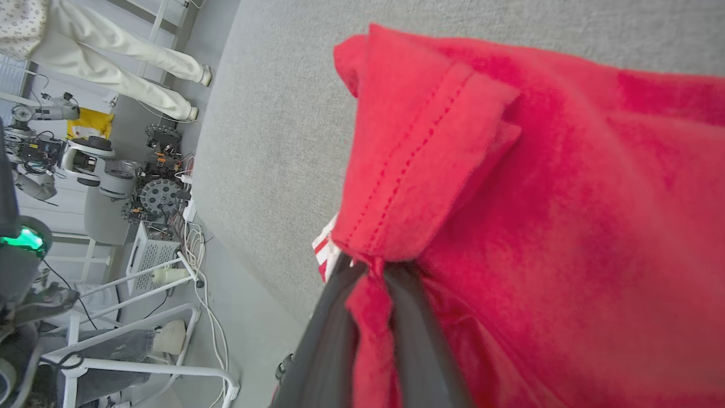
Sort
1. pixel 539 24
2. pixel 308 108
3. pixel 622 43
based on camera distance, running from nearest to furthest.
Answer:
pixel 622 43, pixel 539 24, pixel 308 108

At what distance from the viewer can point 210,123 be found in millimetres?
411

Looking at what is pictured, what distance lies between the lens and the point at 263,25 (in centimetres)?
33.3

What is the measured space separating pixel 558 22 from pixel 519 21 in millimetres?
17

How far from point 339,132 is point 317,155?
28 mm

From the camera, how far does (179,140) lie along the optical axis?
6.035ft

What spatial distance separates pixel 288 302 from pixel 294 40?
23.8 cm

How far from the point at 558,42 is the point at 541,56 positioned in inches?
0.81

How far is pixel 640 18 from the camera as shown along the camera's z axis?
0.096m

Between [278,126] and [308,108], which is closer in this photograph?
[308,108]

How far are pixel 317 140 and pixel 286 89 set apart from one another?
8.2 centimetres

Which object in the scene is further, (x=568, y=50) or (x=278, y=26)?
(x=278, y=26)

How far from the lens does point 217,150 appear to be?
373mm

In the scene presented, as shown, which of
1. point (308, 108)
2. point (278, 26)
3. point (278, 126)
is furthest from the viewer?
point (278, 26)

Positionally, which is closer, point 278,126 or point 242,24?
point 278,126

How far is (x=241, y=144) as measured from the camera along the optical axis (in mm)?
320

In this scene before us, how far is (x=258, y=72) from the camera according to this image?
0.314 m

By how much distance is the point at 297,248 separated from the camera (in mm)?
226

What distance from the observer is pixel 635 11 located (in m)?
0.097

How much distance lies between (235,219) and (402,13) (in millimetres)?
257

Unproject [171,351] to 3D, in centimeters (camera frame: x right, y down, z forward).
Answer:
(-103.2, 80.0, 151.4)

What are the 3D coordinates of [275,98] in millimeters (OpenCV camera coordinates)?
(-84, -102, 276)

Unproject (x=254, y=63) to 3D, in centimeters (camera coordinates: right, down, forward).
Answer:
(-12.4, -16.2, 32.5)
